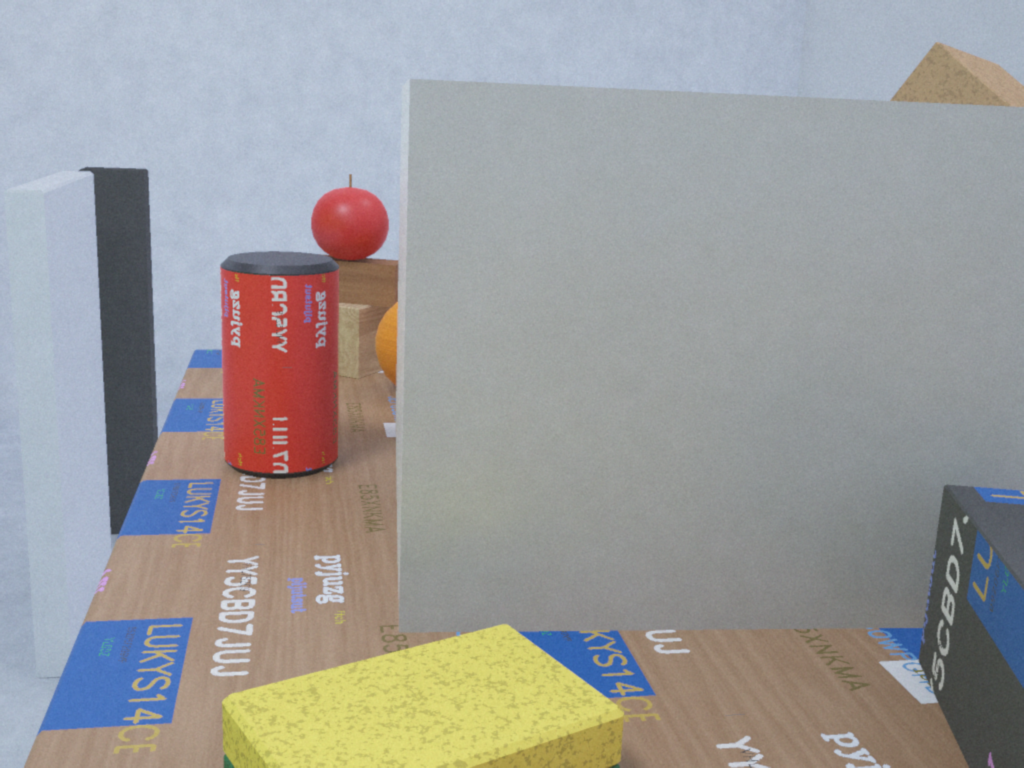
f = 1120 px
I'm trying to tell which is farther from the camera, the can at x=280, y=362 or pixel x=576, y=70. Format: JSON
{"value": "pixel x=576, y=70"}
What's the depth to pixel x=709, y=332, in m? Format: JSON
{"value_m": 0.441}
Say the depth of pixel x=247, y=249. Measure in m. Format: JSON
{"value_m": 3.218}
